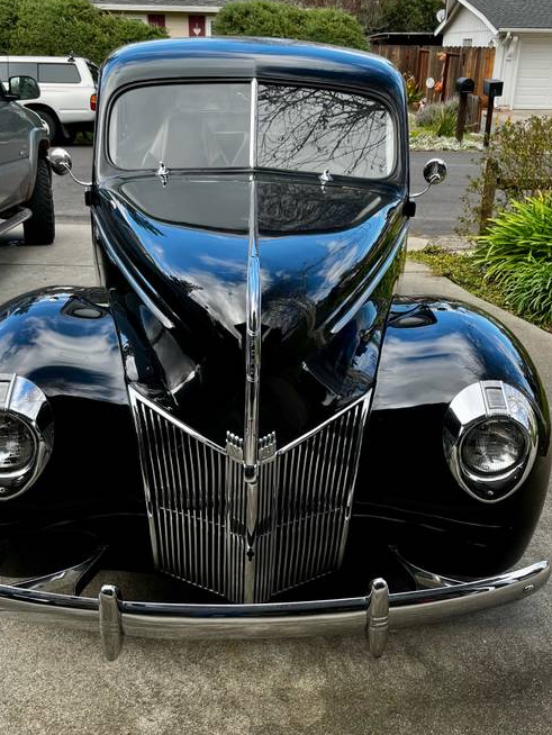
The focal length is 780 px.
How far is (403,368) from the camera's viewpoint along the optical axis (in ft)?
7.56

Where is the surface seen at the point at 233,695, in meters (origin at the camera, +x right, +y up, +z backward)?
(-0.13, -0.98, -2.29)

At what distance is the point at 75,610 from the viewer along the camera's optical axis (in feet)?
6.37

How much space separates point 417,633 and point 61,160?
3197 millimetres

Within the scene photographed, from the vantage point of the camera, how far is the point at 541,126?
722 cm

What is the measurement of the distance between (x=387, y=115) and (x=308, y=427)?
2.23 m

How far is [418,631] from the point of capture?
258 cm

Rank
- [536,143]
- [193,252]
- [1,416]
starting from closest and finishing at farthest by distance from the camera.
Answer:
[1,416], [193,252], [536,143]

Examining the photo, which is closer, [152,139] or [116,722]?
[116,722]

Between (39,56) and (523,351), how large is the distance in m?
16.5

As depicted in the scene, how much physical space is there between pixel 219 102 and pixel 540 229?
392 centimetres

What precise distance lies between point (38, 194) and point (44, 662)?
6.07 meters

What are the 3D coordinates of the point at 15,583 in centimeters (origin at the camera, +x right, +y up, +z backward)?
(-84, -70, -249)

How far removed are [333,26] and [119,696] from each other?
827 inches

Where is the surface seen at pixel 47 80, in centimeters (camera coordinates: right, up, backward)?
(-466, 586, -1600)

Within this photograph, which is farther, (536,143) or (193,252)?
(536,143)

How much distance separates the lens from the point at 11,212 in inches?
285

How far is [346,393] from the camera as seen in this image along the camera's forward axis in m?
2.16

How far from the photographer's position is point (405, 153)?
377 centimetres

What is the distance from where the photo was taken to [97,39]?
19.5 metres

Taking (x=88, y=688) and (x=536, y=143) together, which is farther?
(x=536, y=143)

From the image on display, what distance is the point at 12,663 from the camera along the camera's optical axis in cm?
237

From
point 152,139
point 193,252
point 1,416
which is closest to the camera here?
point 1,416
